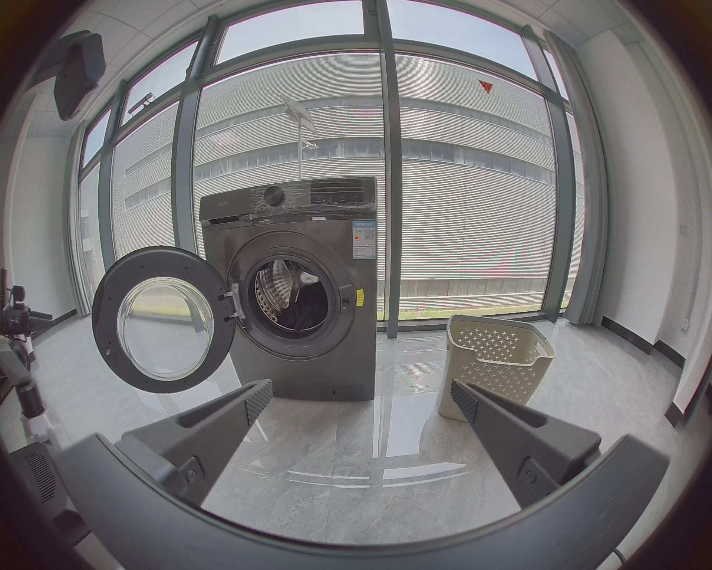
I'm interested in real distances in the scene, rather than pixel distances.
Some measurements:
Determine the distance from point 197,320 to point 329,452.
Answer:
595 mm
Which object has the greater depth, point 197,320 or point 454,425?
Answer:
point 454,425
Give me the depth of point 317,429.
Answer:
600 mm
What's the spatial distance between point 345,410 and point 460,272?
Answer:
1085 mm
How far does point 345,410 lie from the point of view of this shot?
Answer:
690 mm
How long would a straight line from point 396,217 to point 317,429 be?
Answer:
1051 mm
What's the depth to point 396,217?
Answer:
1004 mm
